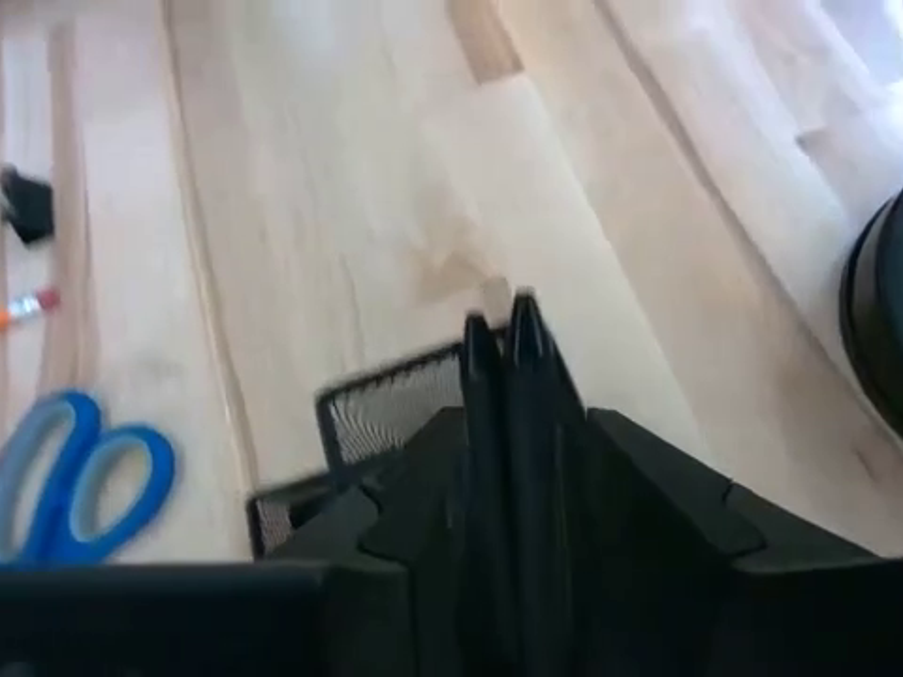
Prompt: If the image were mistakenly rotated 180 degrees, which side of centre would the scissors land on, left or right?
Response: Right

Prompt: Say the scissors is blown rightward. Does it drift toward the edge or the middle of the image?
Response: The middle

